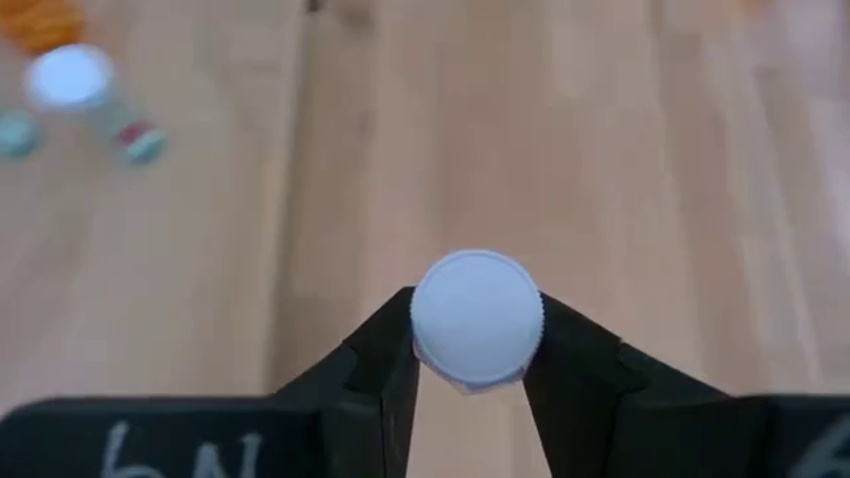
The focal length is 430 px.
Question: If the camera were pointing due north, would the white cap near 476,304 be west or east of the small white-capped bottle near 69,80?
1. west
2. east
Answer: 2.

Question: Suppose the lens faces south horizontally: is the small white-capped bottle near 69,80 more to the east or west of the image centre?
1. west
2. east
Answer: 2.

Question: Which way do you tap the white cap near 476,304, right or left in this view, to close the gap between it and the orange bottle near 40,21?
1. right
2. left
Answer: 2.

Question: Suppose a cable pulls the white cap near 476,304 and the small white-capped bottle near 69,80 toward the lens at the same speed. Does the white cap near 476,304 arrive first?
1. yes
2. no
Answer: 1.

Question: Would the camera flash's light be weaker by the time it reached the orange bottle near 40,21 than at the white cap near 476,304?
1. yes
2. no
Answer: 1.

